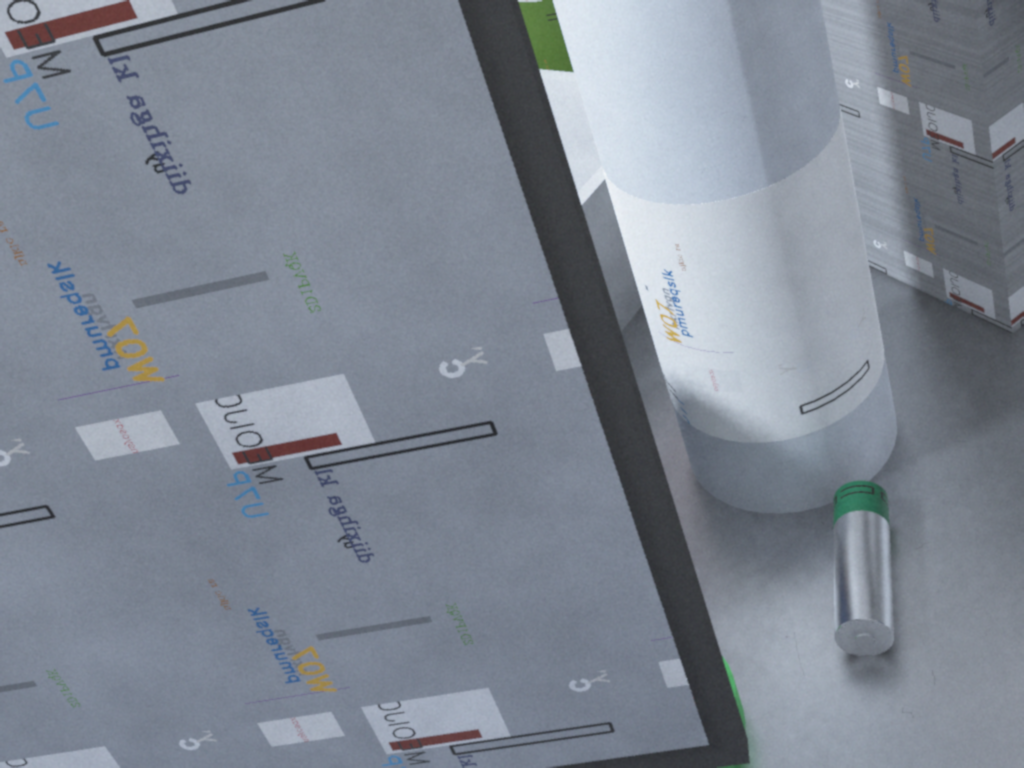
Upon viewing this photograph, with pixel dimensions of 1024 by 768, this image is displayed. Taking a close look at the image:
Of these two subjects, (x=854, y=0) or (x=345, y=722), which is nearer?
(x=345, y=722)

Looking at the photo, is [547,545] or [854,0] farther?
[854,0]

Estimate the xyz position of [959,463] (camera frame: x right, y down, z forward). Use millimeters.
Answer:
(179, 32, 642)

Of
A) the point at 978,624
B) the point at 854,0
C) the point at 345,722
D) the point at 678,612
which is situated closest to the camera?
the point at 678,612

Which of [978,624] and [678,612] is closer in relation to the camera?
[678,612]

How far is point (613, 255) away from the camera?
750 mm

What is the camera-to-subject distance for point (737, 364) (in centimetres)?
60.0

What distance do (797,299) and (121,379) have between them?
299 mm

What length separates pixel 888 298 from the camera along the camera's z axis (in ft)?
2.397

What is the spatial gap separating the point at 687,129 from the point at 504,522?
206 mm

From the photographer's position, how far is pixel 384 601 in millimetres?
396

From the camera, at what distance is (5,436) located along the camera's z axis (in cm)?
36.5

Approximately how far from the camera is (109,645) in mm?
411

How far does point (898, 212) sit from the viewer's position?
0.706 metres

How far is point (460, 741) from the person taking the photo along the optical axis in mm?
431

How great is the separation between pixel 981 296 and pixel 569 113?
24.1 cm

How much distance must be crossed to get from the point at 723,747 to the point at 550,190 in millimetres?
182

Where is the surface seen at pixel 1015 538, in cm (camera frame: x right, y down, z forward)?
(19.0, 5.8, 60.6)

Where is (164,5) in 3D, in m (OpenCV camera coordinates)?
(-0.063, -0.069, 0.293)

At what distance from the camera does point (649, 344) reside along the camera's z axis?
2.474 feet

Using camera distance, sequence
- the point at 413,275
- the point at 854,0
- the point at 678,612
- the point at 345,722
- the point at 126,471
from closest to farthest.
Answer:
the point at 413,275
the point at 126,471
the point at 678,612
the point at 345,722
the point at 854,0

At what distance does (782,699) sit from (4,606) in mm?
292

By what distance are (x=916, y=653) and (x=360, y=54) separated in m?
0.366
